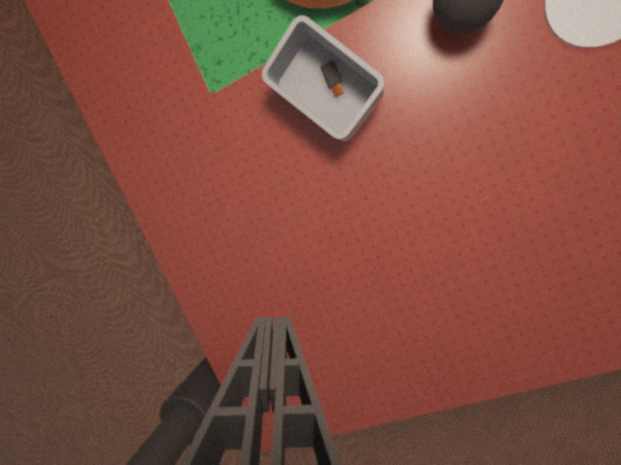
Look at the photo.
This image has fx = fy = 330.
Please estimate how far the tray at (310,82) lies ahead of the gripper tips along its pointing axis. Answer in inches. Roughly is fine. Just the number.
14
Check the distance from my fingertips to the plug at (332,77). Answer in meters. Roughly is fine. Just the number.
0.34
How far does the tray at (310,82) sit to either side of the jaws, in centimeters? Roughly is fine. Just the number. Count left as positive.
-3
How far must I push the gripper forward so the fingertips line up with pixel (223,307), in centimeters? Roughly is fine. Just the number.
25
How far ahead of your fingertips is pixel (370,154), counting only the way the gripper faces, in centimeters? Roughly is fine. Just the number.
30
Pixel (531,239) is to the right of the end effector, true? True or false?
True.
